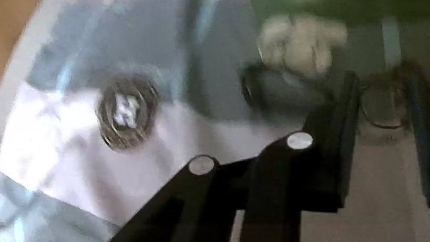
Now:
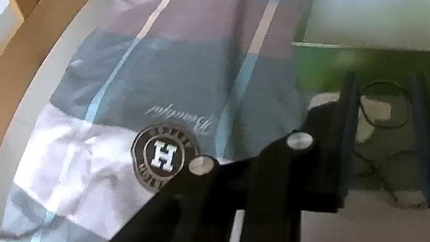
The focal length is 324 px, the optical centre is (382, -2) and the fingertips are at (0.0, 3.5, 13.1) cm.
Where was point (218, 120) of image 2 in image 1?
[177, 66]
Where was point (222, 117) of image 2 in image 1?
[181, 63]
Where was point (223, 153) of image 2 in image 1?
[178, 94]
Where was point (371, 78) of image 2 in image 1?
[329, 3]
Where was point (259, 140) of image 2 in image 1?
[216, 78]
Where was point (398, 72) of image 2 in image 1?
out of view
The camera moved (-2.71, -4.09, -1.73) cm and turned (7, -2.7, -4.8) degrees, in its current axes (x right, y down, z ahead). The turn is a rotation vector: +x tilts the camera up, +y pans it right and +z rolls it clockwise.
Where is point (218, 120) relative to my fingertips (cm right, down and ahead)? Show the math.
Match in image 1: (177, 66)
Lens distortion: too large to triangulate
Estimated depth ≈ 27.9 cm
Right of the camera ≈ -16.5 cm
Down from the camera ≈ 12.3 cm
From the fingertips = (right, down, depth) - fingertips = (-16.5, 12.3, 27.9) - (0.0, 3.5, 13.1) = (-16.5, 8.8, 14.8) cm
Between the fingers? no
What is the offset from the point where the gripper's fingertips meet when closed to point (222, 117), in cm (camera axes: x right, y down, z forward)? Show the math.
Match in image 1: (181, 63)
Lens distortion: too large to triangulate
Estimated depth ≈ 28.2 cm
Right of the camera ≈ -16.2 cm
Down from the camera ≈ 12.0 cm
From the fingertips = (right, down, depth) - fingertips = (-16.2, 12.0, 28.2) - (0.0, 3.5, 13.1) = (-16.2, 8.5, 15.1) cm
Between the fingers? no
